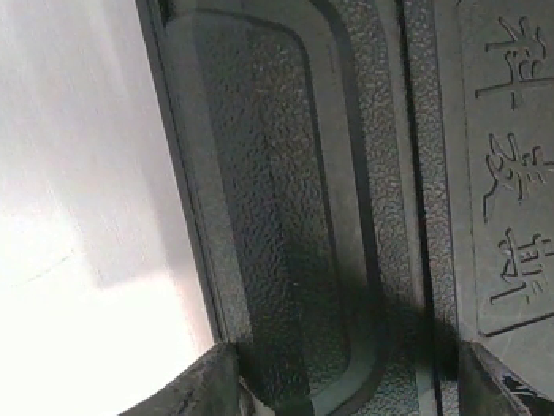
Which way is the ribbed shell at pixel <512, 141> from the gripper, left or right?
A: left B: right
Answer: B
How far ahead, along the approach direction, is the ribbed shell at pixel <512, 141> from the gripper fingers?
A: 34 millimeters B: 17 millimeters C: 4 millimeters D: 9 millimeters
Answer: A
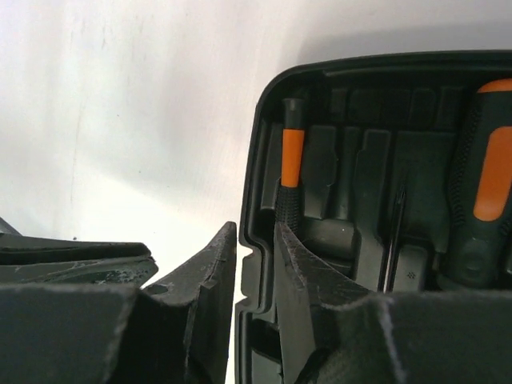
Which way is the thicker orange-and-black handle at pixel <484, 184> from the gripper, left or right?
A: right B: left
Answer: A
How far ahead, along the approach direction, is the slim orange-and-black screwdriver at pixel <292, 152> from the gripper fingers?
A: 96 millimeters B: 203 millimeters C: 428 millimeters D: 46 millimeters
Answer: D
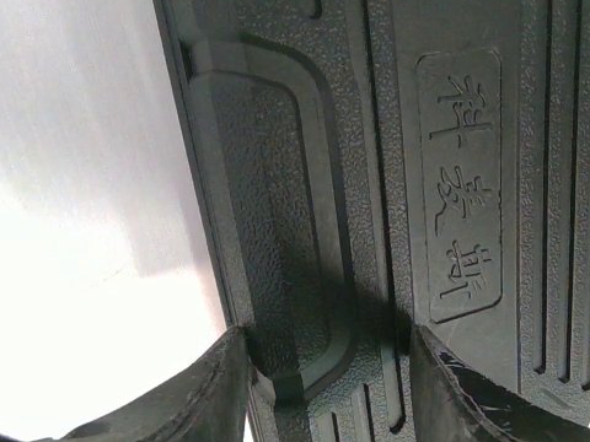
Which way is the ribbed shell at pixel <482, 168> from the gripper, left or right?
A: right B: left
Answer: A
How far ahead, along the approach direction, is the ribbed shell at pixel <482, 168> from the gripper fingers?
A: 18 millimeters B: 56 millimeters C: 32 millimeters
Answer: C
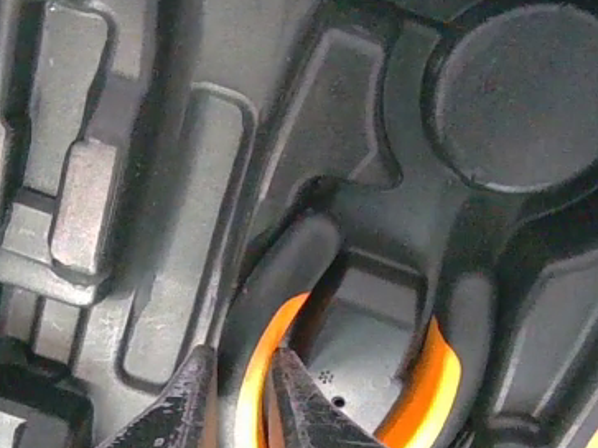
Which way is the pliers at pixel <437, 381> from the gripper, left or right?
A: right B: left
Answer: A
